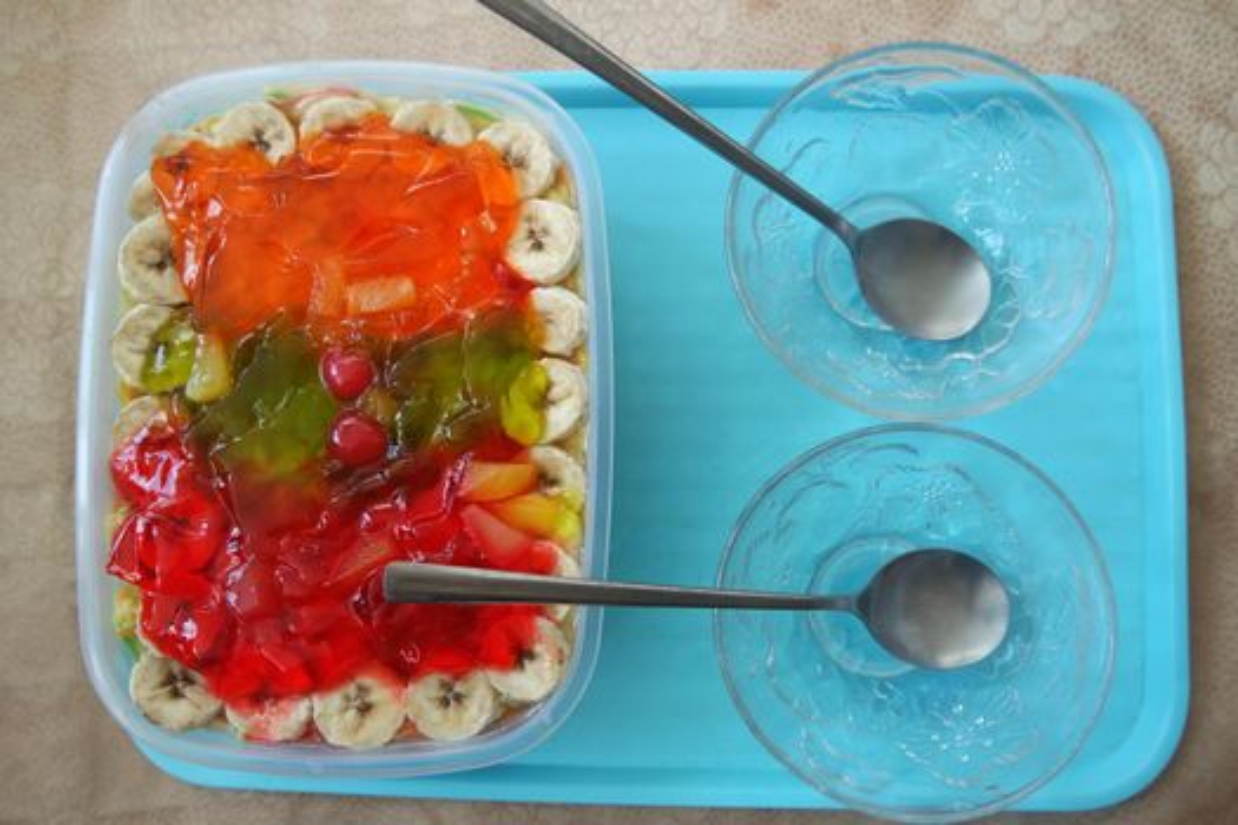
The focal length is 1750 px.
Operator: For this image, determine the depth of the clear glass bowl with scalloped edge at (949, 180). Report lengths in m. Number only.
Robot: 0.580
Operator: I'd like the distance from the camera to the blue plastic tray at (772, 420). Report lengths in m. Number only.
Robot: 0.600
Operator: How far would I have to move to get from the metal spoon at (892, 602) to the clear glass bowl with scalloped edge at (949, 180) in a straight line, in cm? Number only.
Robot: 14.1
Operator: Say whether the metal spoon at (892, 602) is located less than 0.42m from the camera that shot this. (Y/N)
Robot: N
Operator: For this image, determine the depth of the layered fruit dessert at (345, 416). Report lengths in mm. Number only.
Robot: 540
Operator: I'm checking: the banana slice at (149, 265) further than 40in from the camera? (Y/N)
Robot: N
